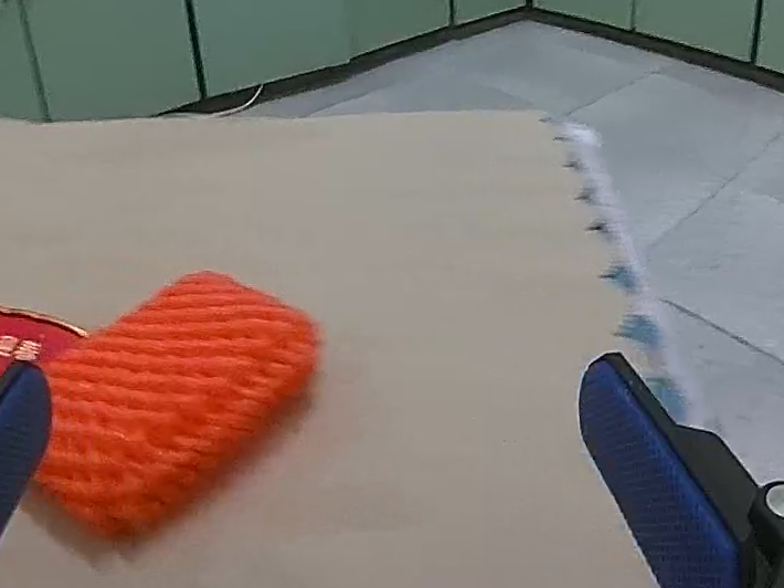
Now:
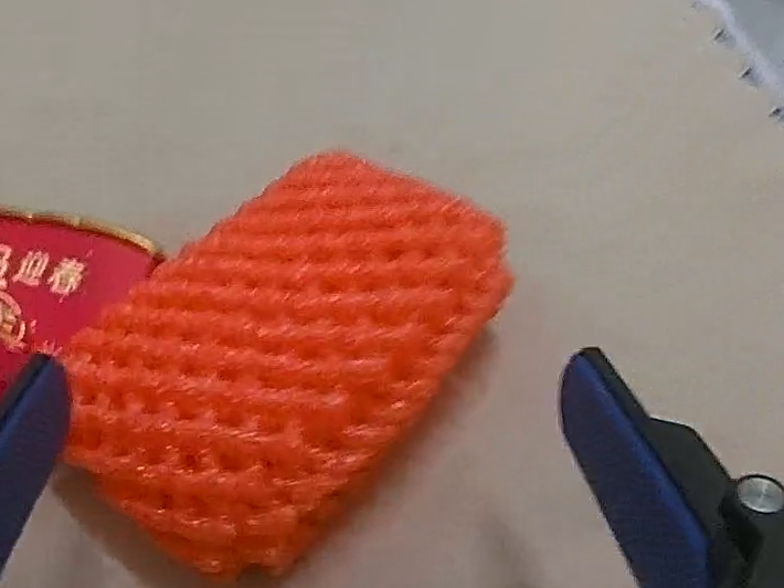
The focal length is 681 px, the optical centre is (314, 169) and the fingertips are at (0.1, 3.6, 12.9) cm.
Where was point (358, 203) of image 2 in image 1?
[207, 304]
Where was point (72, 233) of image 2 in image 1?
[32, 323]
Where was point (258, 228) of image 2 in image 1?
[142, 319]
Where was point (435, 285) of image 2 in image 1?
[247, 356]
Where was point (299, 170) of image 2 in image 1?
[178, 283]
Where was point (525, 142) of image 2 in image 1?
[372, 262]
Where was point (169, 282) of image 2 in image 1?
[83, 350]
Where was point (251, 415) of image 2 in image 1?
[119, 426]
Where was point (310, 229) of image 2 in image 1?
[173, 319]
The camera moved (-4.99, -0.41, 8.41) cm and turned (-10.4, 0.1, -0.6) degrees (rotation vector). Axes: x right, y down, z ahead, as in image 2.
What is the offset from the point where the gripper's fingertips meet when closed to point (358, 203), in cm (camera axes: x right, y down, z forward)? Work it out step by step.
Match in image 1: (207, 304)
Lens distortion: small
Without the rotation = (207, 304) rotated by (10.4, -0.1, 0.6) degrees = (207, 178)
Parallax in x = 207 - 358 = -151 px
Pixels from centre = 207 - 314 = -107 px
Depth = (focal length * move right - pixels from centre * move ahead) / parallax = (681 * (-4.99) - (-107) * 8.41) / (-151) = (-3398.19 - (-899.87)) / (-151) = -2498.32 / (-151) = 16.5 cm
Right of the camera = (x - centre x) * depth / focal length = (358 - 314) * 16.5 / 681 = 1.1 cm
Down from the camera = (y - centre y) * depth / focal length = (203 - 169) * 16.5 / 681 = 0.8 cm
Offset = (right, down, depth) - fingertips = (1.1, 0.8, 16.5) - (0.1, 3.6, 12.9) = (1.0, -2.8, 3.6) cm
Between the fingers? no
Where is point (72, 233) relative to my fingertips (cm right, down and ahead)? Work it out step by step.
Match in image 1: (32, 323)
Lens distortion: too large to triangulate
Estimated depth ~ 18.9 cm
Right of the camera ~ -7.1 cm
Down from the camera ~ 1.9 cm
Offset = (right, down, depth) - fingertips = (-7.1, 1.9, 18.9) - (0.1, 3.6, 12.9) = (-7.2, -1.7, 6.0) cm
Between the fingers? no
